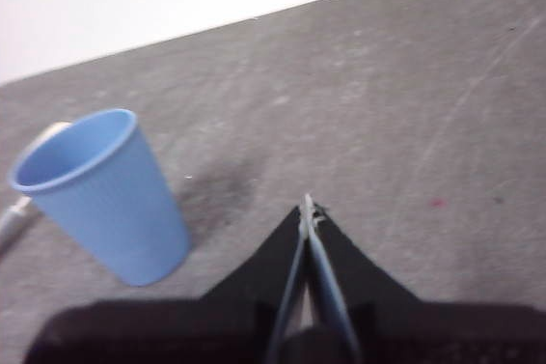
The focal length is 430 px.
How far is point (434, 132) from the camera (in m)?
0.346
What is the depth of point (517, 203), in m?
0.265
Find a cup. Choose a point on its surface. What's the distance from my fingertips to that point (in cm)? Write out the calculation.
Where the fingertips would meet: pixel (307, 216), depth ~ 13.4 cm
Cup: pixel (93, 177), depth ~ 25.0 cm
Forward = object depth - fingertip depth = 25.0 - 13.4 = 11.6 cm
Right of the fingertips ~ -12.3 cm
Down from the fingertips ~ 0.0 cm
Total distance = sqrt(forward**2 + right**2 + down**2) = sqrt(11.6**2 + (-12.3)**2 + 0.0**2) = 16.9 cm
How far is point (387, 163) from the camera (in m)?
0.333
